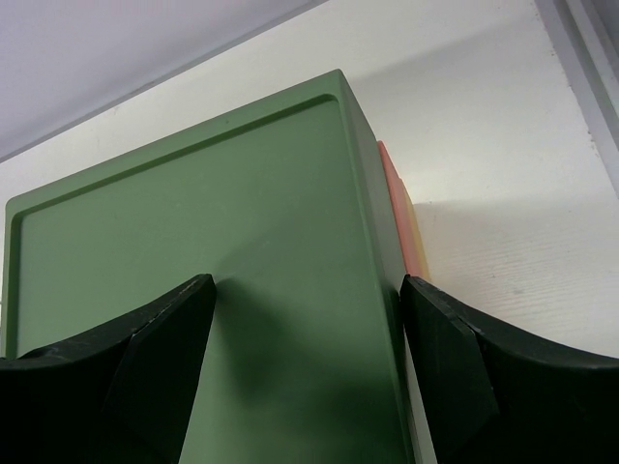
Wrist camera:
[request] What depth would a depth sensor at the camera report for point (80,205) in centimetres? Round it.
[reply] The z-distance from the camera to point (80,205) is 19 cm.
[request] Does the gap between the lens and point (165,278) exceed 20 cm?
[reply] No
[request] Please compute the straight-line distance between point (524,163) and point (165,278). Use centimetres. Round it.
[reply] The Euclidean distance from point (524,163) to point (165,278) measures 30 cm.
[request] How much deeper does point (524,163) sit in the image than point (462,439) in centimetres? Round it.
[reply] Relative to point (462,439), point (524,163) is further back by 23 cm.
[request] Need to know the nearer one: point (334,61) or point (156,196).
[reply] In the depth comparison of point (334,61) and point (156,196), the closer one is point (156,196).
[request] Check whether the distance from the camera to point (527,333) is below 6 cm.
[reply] No
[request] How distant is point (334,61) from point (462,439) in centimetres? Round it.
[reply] Taking depth into account, point (462,439) and point (334,61) are 39 cm apart.
